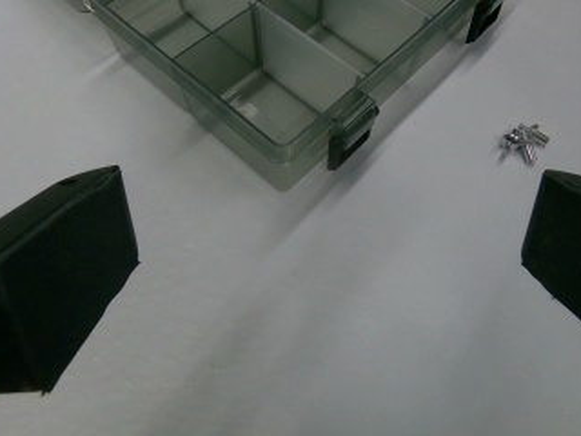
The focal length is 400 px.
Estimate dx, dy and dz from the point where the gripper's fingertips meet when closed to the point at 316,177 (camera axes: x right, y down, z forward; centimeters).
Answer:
(0.4, -1.5, 8.2)

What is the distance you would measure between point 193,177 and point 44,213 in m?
0.124

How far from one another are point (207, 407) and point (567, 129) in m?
0.222

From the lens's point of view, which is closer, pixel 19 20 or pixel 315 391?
pixel 315 391

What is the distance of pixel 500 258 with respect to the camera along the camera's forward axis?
174 millimetres

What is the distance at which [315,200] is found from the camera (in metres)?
0.184

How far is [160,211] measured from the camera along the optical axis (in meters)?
0.182

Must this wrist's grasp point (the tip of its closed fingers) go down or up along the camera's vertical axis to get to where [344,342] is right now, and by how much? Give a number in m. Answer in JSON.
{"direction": "down", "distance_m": 0.055}

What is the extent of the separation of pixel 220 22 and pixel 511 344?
20.9 cm

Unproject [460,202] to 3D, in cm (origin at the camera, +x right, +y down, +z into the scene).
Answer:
(8.1, -0.7, 18.5)

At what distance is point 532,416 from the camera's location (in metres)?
0.149

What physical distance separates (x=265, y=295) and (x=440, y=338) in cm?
7.5

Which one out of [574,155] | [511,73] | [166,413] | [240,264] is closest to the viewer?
[166,413]

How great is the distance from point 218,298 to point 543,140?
179mm

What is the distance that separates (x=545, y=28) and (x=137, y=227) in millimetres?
260

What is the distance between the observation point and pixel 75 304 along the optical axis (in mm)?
71

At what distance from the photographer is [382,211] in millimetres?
182

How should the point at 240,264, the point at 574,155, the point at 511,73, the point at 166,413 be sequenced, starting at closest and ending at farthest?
the point at 166,413, the point at 240,264, the point at 574,155, the point at 511,73

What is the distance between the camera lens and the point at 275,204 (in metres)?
0.184

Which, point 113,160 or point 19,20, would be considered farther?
point 19,20

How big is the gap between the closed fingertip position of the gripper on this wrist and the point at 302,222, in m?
0.073

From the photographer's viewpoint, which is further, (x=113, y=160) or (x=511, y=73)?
(x=511, y=73)

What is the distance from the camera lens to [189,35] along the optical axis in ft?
0.736

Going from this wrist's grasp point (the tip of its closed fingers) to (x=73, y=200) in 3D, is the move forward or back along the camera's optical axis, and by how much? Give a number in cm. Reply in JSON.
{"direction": "back", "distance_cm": 3.7}

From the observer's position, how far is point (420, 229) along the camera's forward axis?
0.588ft

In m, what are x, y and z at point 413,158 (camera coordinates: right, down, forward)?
(0.061, -0.029, 0.194)

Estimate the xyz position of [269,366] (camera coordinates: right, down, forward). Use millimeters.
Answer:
(-8, 58, 156)
